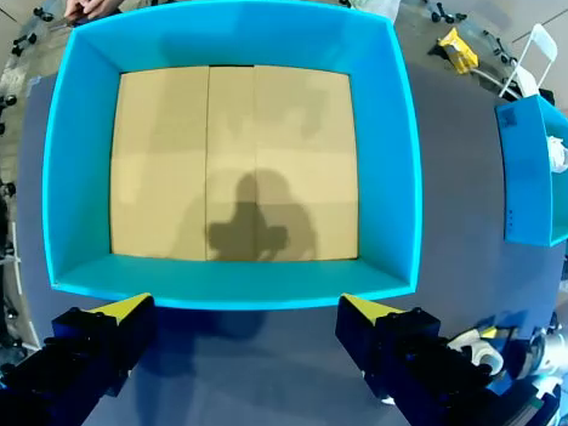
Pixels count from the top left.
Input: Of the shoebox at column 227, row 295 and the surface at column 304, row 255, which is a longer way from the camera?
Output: the surface at column 304, row 255
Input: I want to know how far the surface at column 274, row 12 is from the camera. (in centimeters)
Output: roughly 21.1 cm
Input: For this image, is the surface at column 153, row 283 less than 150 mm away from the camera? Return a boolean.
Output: false
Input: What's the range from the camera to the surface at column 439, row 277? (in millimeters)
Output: roughly 396 mm
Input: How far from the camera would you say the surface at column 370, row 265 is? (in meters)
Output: roughly 0.320 m
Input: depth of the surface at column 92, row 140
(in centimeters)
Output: roughly 25.1 cm
